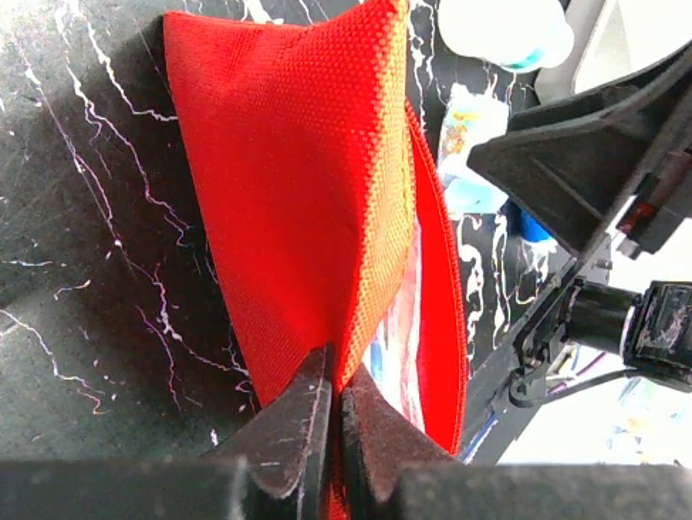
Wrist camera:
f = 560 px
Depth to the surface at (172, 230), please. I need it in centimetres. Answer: ~21.5 centimetres
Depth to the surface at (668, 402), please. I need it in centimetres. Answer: ~79.6 centimetres
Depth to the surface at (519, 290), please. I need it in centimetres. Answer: ~46.1 centimetres
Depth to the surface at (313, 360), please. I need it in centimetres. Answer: ~12.9 centimetres
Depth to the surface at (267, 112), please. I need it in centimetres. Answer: ~12.9 centimetres
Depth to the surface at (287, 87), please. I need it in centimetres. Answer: ~12.1 centimetres
